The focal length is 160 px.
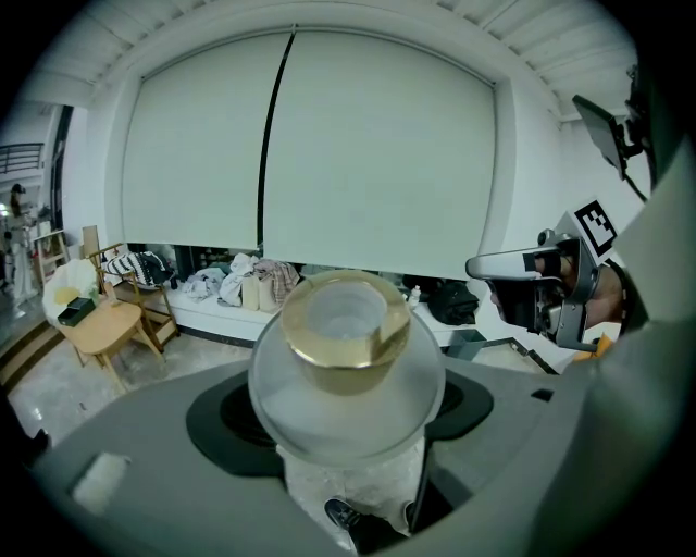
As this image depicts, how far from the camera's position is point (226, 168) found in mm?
862

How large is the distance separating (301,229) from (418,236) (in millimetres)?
835

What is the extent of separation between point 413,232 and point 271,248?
1035 mm

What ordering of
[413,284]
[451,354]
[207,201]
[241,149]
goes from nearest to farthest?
[241,149] < [207,201] < [451,354] < [413,284]

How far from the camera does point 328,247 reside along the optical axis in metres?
1.13

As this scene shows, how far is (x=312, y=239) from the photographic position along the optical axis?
110.7 centimetres

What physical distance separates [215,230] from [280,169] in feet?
2.15

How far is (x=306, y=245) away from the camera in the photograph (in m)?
1.12

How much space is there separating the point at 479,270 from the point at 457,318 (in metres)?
1.20

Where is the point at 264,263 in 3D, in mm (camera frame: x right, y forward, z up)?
(-565, 1040, 86)

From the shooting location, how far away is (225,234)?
1.03 m

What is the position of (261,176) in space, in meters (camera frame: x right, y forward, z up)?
(-0.578, 0.923, 0.666)

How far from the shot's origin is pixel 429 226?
1118mm

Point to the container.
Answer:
(346, 349)

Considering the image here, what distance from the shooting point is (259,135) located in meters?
0.81

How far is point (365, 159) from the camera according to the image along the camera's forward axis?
0.93m

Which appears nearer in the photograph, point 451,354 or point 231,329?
point 231,329

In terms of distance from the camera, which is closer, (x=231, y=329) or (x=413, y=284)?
(x=231, y=329)
